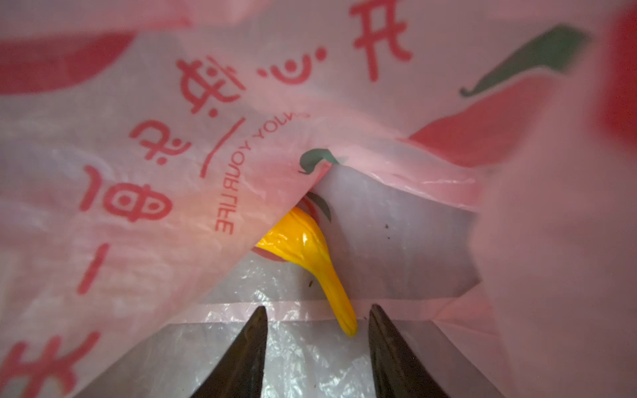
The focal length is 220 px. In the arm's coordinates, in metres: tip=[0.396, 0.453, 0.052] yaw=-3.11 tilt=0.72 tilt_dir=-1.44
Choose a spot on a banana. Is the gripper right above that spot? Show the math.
Banana: pixel (302, 241)
Going straight down, the gripper lands at: (317, 304)
Offset right in the image ≈ -0.007 m
Offset up in the image ≈ 0.032 m
Image right, in the arm's axes = (cos(yaw), sin(yaw)) = (cos(-3.11), sin(-3.11)) = (-1.000, -0.032)
Image up, in the arm's axes = (-sin(yaw), cos(yaw)) = (0.032, -1.000)
Move = offset right × image right + offset up × image up = -0.007 × (-1.000, -0.032) + 0.032 × (0.032, -1.000) = (0.008, -0.032) m
Target = tip + move = (0.396, 0.453) + (0.008, -0.032) = (0.404, 0.421) m
Distance to move = √(0.008² + (-0.032)²) = 0.033 m
Lined up (within 0.02 m)? 0.033 ≥ 0.02, so no
